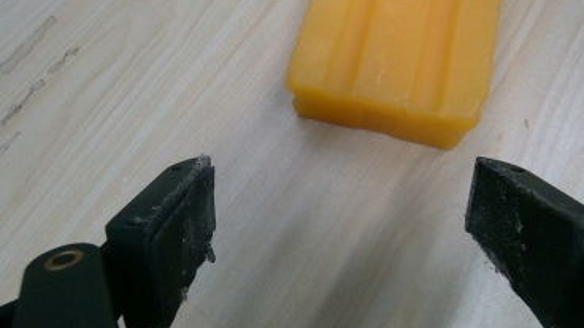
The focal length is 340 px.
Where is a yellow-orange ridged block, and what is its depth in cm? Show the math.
Location: (391, 64)
Edges: (300, 33), (491, 59)
Apparent size = √((491 - 300)² + (59 - 33)²) = 193 px
True size ≈ 6.9 cm
Distance = focal length · true size / apparent size = 340 · 6.9 / 193 = 12.2 cm
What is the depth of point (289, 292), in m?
0.131
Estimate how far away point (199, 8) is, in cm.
17.7
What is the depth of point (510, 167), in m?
0.087
